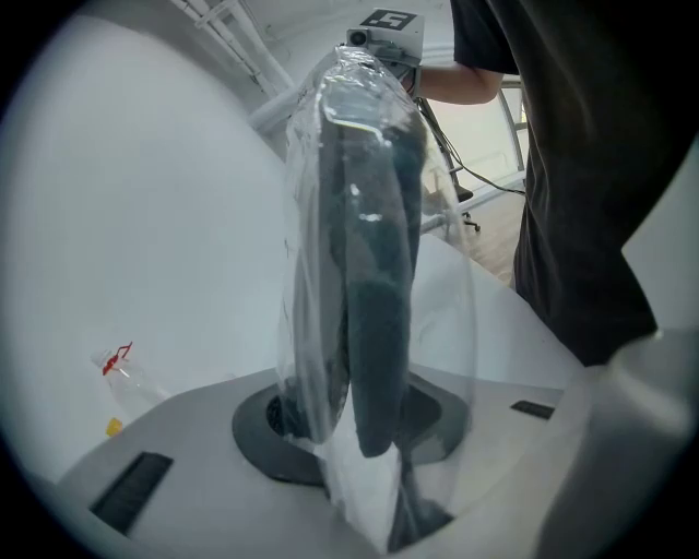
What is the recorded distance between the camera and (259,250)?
0.61m

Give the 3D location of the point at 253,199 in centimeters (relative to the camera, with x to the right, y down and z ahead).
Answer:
(-49.6, -41.7, 72.9)

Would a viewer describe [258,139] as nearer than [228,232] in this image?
No

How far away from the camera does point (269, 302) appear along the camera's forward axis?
538 mm

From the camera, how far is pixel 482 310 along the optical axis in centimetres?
23.8

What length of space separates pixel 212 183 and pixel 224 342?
573mm

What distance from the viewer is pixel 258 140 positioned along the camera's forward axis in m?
1.16

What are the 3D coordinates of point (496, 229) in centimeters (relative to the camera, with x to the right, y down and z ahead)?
(158.8, -54.7, 140.5)

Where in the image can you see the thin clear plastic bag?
(306, 252)

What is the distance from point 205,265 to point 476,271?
0.65m

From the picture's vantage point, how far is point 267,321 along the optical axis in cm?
48.7

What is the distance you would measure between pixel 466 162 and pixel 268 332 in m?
3.18

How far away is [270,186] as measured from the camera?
3.362 feet

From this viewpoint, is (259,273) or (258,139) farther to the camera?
(258,139)

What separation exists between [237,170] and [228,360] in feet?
2.90

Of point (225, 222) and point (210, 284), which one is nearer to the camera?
point (210, 284)

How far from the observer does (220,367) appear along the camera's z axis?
27.4 centimetres

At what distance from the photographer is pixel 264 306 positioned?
50.9cm
